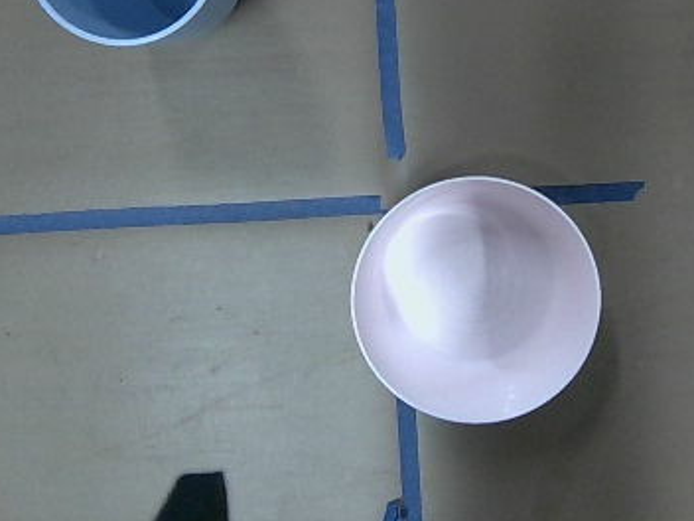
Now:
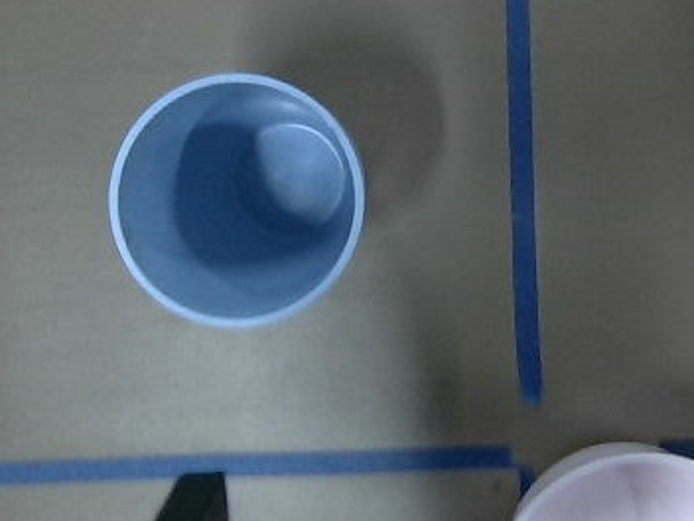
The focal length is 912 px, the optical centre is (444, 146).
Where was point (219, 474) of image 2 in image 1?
[141, 225]
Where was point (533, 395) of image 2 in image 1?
[398, 154]
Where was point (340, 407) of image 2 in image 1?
[239, 168]
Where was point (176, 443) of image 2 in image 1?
[104, 198]
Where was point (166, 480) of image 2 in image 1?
[97, 229]
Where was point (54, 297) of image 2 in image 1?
out of view
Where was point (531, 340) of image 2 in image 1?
[394, 108]
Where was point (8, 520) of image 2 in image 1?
out of view
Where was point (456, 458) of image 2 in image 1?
[336, 208]
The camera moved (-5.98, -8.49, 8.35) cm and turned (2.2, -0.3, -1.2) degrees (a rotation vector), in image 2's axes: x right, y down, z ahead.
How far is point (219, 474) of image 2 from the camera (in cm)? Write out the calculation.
Match in image 1: (141, 225)
Lens distortion: small
Corrected for the turn = (141, 225) rotated by (-2.2, 0.3, 1.2) degrees = (143, 254)
Parallax in y = 254 − 474 = -220 px
Pixels from centre = 254 − 146 = 108 px
Depth = (focal length × move down − pixels from centre × move ahead) ÷ parallax = (912 × (-8.49) − 108 × 8.35) ÷ (-220) = (-7742.88 − 901.8) ÷ (-220) = -8644.68 ÷ (-220) = 39.3 cm
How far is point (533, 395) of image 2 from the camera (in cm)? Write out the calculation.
Match in image 1: (398, 154)
Lens distortion: small
Corrected for the turn = (398, 154) rotated by (-2.2, 0.3, 1.2) degrees = (402, 188)
Parallax in y = 188 − 395 = -207 px
Pixels from centre = 188 − 146 = 42 px
Depth = (focal length × move down − pixels from centre × move ahead) ÷ parallax = (912 × (-8.49) − 42 × 8.35) ÷ (-207) = (-7742.88 − 350.7) ÷ (-207) = -8093.58 ÷ (-207) = 39.1 cm
